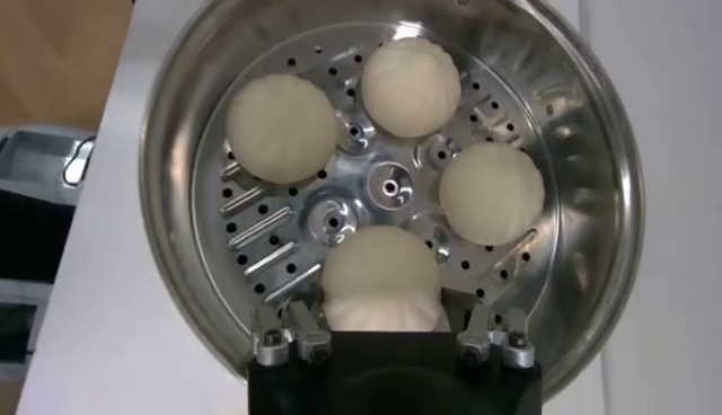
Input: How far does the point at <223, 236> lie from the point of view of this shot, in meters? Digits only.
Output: 0.247
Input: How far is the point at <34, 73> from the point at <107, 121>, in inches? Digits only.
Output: 38.7
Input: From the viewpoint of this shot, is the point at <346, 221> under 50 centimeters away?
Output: Yes.
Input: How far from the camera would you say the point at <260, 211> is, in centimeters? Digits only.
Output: 25.9
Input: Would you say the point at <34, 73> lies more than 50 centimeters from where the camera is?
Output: Yes.
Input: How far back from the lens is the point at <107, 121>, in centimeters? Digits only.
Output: 41.2
